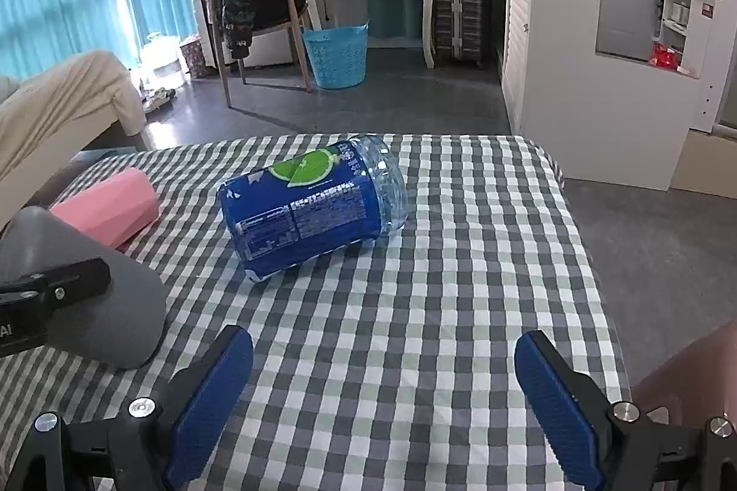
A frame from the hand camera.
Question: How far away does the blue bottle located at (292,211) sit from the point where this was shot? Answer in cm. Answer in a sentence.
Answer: The camera sees the blue bottle located at (292,211) at a depth of 20.8 cm.

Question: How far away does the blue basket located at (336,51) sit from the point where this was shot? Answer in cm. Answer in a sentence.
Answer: The camera sees the blue basket located at (336,51) at a depth of 176.7 cm.

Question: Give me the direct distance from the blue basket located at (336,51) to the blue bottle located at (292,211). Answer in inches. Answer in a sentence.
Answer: From the blue basket located at (336,51) to the blue bottle located at (292,211) it is 71.3 in.

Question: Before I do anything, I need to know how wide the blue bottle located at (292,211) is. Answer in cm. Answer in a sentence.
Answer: The span of the blue bottle located at (292,211) from edge to edge is 6.1 cm.

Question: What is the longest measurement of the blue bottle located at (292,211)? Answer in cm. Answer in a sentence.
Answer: The length of the blue bottle located at (292,211) is about 10.7 cm.

